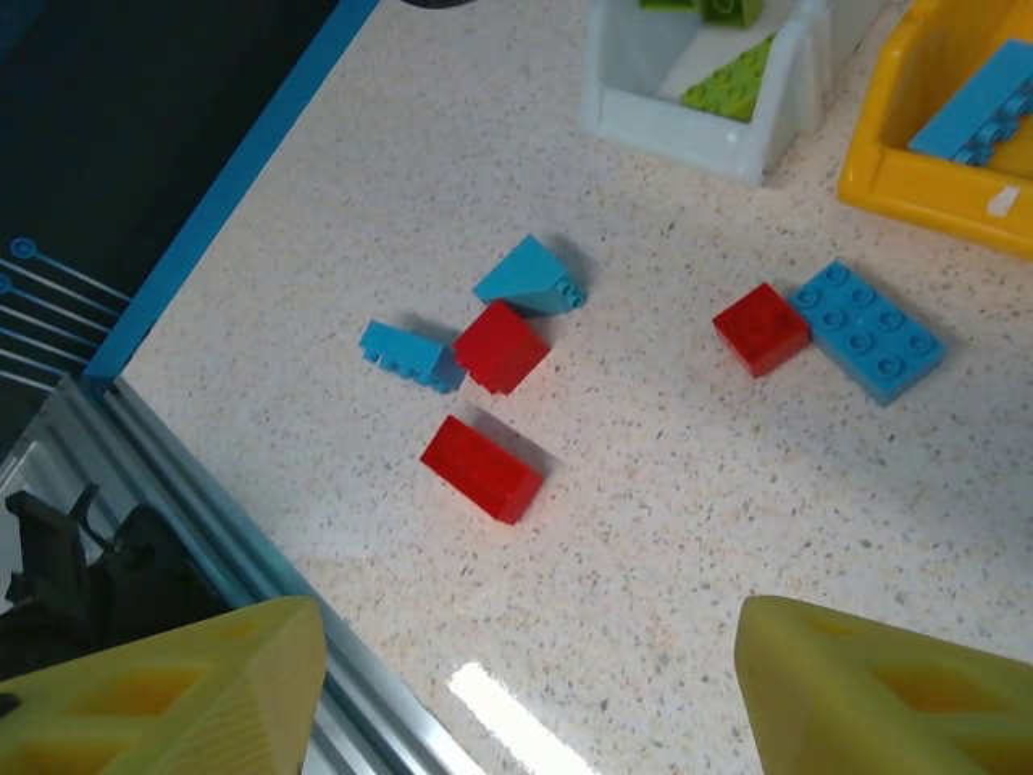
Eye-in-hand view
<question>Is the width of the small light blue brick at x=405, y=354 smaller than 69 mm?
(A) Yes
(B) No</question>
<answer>A</answer>
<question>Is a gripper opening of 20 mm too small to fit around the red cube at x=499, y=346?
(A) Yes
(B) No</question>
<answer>A</answer>
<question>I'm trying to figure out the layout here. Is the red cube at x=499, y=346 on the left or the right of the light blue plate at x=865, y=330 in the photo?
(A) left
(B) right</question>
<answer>A</answer>
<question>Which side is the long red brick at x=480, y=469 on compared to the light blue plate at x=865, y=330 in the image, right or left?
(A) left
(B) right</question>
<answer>A</answer>
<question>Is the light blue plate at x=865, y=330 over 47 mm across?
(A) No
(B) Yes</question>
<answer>A</answer>
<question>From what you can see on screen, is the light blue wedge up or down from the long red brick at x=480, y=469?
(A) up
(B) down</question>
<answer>A</answer>
